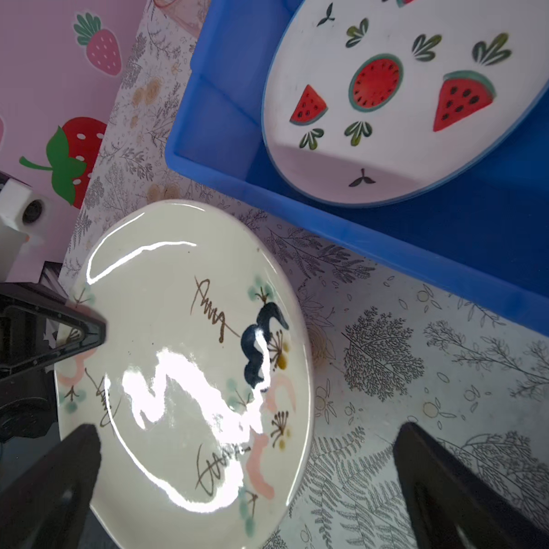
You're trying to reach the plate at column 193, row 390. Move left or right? left
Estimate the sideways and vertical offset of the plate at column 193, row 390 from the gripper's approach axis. left: 3.3 centimetres / down: 7.0 centimetres
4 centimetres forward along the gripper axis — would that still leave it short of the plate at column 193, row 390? yes
